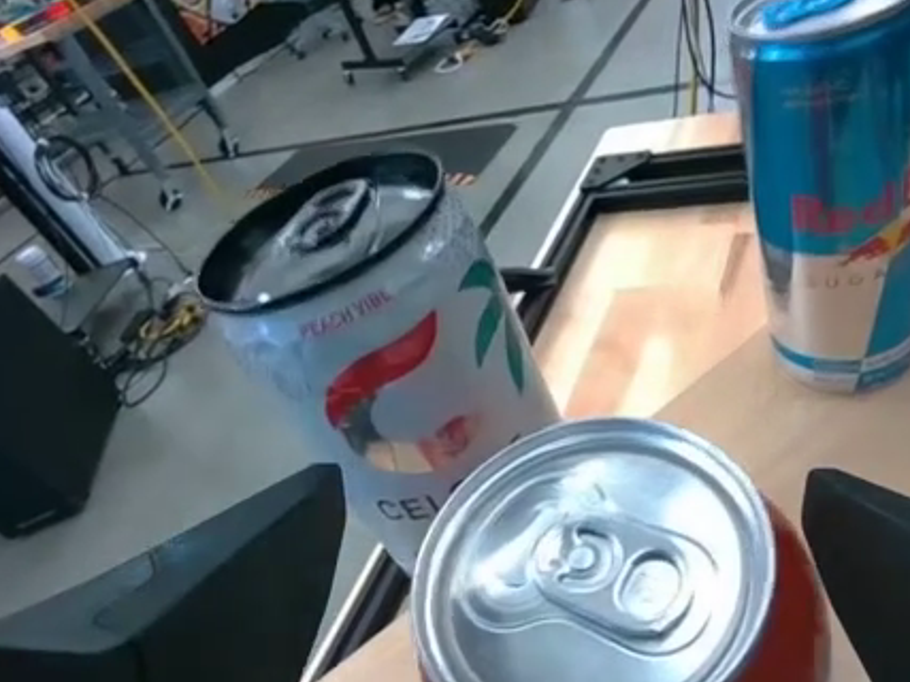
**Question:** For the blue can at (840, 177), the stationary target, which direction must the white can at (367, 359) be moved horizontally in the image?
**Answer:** right

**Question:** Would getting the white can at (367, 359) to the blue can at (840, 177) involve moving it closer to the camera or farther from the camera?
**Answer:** farther

